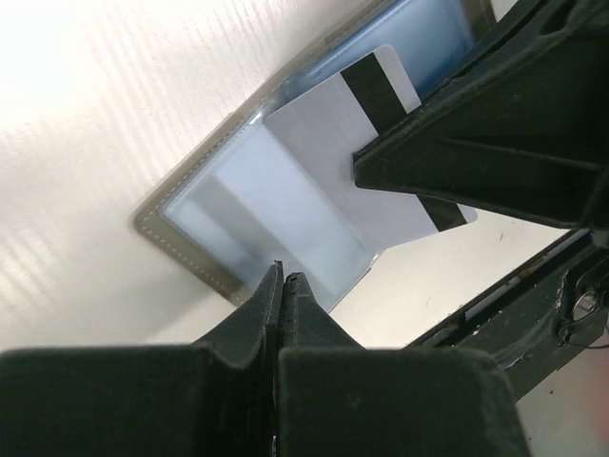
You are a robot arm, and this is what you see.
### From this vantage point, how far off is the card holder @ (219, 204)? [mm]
151 mm or so.

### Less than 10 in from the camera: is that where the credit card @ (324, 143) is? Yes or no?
yes

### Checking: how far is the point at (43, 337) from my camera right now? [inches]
Estimated at 5.6 in.

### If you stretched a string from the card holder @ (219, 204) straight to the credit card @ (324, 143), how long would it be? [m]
approx 0.049 m

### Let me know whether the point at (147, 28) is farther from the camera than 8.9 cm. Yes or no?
yes

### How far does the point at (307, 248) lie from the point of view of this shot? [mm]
It's about 172 mm away.

